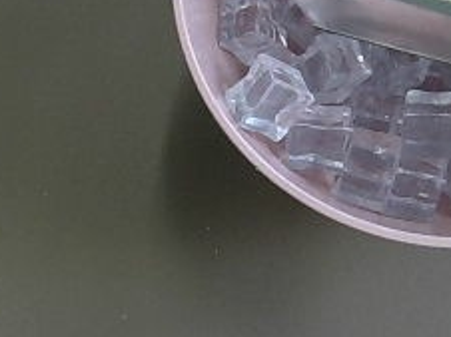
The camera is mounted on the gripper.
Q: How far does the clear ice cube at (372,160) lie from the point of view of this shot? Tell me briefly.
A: Maybe 36.2 centimetres.
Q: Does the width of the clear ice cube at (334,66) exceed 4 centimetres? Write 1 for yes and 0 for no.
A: 0
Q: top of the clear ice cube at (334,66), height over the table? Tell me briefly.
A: It reaches 5.8 centimetres.
